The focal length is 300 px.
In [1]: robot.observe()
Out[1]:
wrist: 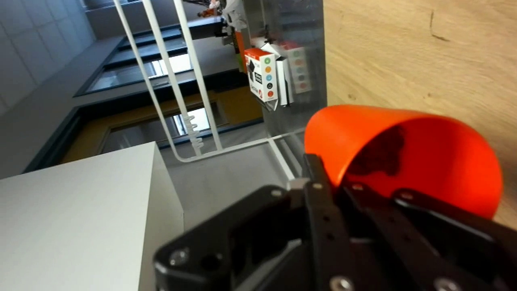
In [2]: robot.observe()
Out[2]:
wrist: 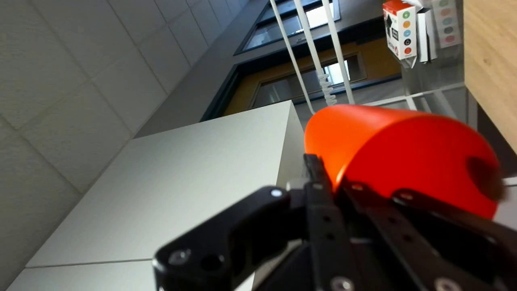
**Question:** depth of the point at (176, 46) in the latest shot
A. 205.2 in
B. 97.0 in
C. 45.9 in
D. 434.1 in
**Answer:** B.

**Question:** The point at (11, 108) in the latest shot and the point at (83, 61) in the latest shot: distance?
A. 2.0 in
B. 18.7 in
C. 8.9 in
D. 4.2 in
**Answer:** B.

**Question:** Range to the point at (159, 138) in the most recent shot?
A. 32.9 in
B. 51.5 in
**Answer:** B.

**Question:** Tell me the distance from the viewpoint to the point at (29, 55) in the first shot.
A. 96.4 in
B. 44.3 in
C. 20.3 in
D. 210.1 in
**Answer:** A.

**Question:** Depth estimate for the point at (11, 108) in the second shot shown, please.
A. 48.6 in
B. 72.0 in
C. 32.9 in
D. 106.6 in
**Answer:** A.

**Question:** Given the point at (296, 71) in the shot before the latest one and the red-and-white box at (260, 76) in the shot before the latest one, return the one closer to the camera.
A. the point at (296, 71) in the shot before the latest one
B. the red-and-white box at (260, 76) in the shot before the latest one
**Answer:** A.

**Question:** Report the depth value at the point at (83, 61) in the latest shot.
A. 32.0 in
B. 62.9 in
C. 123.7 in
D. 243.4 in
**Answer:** B.

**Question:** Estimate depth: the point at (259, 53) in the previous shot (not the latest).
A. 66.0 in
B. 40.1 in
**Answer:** B.

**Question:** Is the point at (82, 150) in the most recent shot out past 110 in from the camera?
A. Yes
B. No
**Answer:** B.

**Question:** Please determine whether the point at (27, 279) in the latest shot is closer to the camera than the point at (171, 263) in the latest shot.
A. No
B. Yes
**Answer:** A.

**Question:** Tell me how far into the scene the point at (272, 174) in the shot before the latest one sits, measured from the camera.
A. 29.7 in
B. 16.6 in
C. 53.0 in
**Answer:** C.

